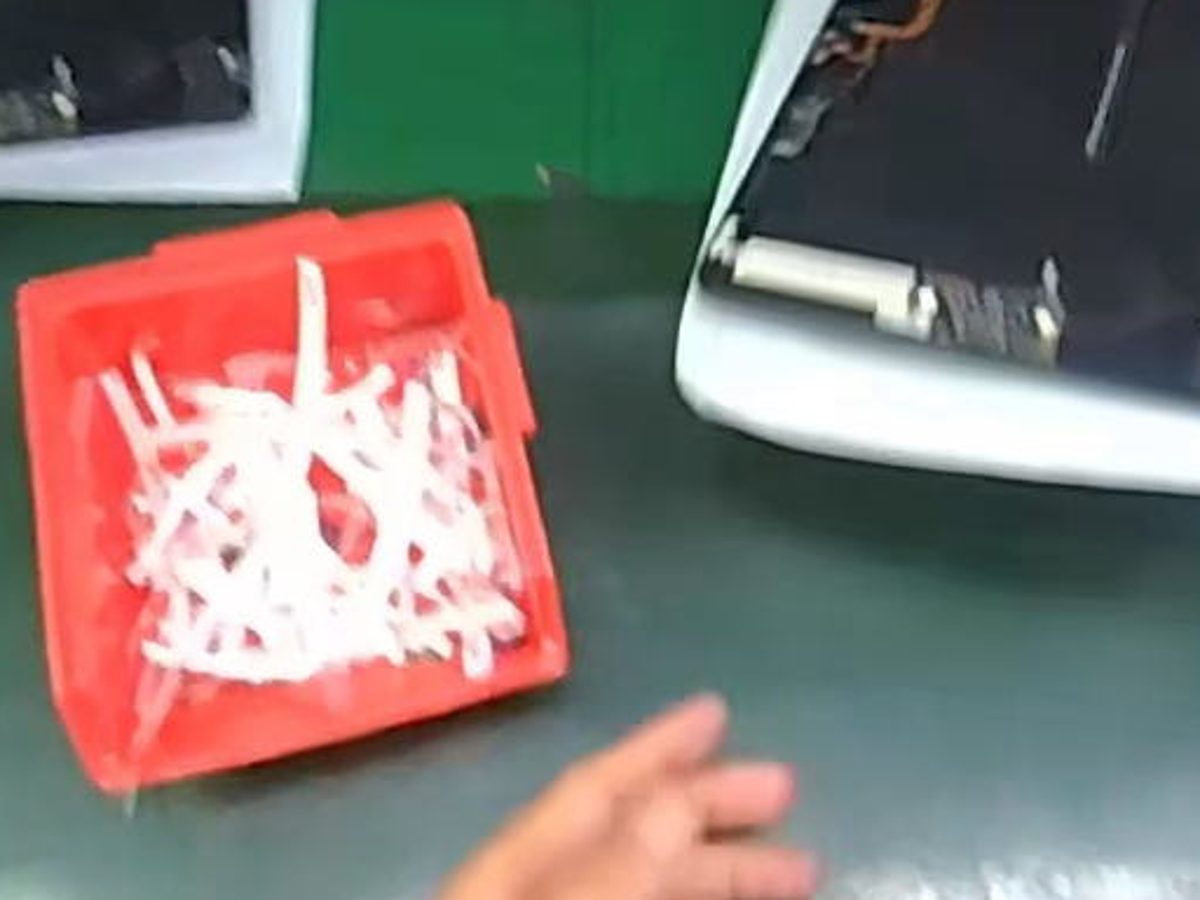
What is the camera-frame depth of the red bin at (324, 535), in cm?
41.2
